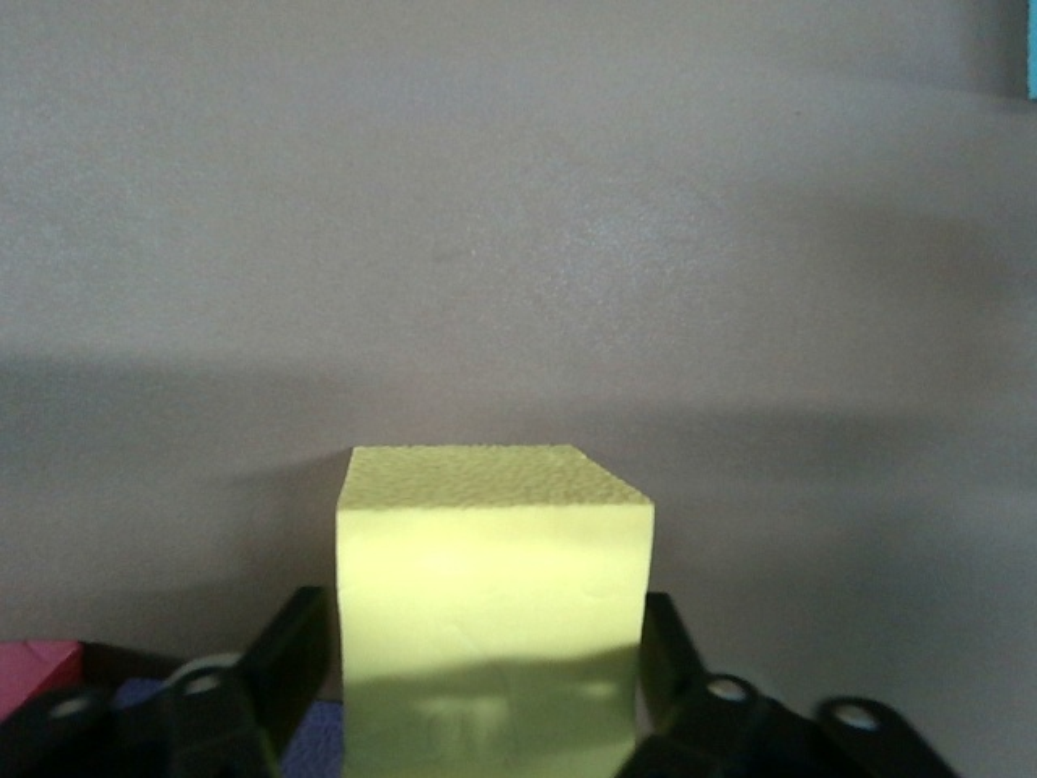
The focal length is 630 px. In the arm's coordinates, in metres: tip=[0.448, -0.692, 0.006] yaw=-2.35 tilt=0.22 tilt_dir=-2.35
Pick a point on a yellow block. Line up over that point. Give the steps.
Yellow block: at (496, 608)
Where the gripper would land: (484, 633)
Error right in the picture ~ -0.003 m
Error up in the picture ~ 0.026 m
Picture right, in the arm's axes = (cos(yaw), sin(yaw)) = (cos(-2.35), sin(-2.35)) = (-0.703, -0.711)
Picture up, in the arm's axes = (-sin(yaw), cos(yaw)) = (0.711, -0.703)
Move = error right * picture right + error up * picture up = -0.003 * (-0.703, -0.711) + 0.026 * (0.711, -0.703) = (0.021, -0.016) m
Goal = tip + move = (0.448, -0.692) + (0.021, -0.016) = (0.469, -0.708) m
Distance to move = sqrt(0.021**2 + (-0.016)**2) = 0.026 m
Lined up already (within 0.02 m)? 0.026 >= 0.02, so no
